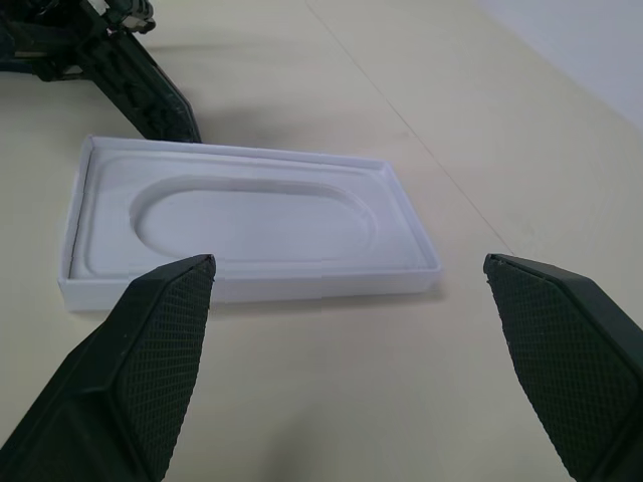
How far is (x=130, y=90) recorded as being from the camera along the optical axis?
0.210 meters

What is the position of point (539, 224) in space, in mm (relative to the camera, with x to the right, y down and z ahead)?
(154, -11, 271)

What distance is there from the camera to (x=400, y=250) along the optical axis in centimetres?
21.7

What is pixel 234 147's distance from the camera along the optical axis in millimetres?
227

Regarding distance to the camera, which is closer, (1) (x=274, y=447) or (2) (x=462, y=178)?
(1) (x=274, y=447)

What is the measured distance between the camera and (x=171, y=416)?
71 millimetres

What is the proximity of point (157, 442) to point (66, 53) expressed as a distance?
0.708ft

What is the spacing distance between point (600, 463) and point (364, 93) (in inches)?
12.76

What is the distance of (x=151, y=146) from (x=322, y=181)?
98 millimetres

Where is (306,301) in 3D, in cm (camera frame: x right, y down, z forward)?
(-0.4, 2.8, 18.1)

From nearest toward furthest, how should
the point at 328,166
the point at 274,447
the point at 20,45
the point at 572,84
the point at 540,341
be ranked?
the point at 540,341 < the point at 274,447 < the point at 20,45 < the point at 328,166 < the point at 572,84

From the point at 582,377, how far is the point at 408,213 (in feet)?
0.577

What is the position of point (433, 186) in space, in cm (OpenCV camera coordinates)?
(8.0, -3.7, 27.1)

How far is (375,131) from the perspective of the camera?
0.304 m

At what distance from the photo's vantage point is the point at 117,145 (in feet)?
0.686

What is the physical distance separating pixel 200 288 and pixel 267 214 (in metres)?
0.124

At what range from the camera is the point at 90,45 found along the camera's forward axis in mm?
195

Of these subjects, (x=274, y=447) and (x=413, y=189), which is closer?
(x=274, y=447)

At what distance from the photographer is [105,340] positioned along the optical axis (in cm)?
6.1

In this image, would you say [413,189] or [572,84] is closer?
[413,189]

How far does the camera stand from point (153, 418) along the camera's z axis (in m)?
0.065

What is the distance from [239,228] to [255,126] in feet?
0.318

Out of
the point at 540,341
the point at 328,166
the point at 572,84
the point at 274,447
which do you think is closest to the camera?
the point at 540,341
